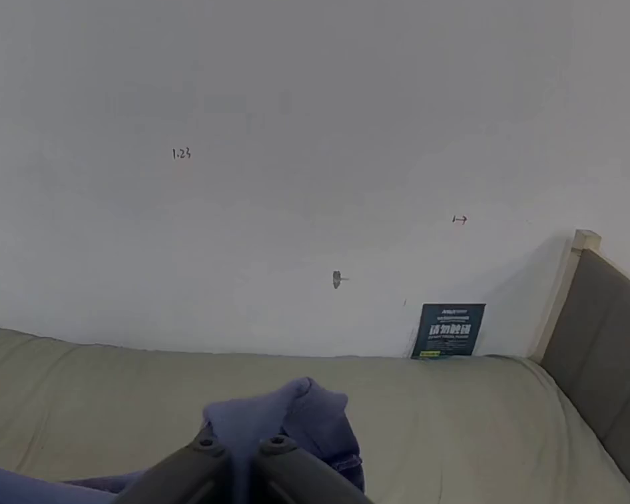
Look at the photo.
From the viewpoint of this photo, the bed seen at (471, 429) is 0.67m away.
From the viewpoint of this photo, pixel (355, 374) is 0.85m away.
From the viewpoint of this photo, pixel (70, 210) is 0.76m away.
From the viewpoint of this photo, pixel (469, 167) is 0.79m away.
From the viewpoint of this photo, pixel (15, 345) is 0.76m away.
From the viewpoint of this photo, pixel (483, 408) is 0.73m away.
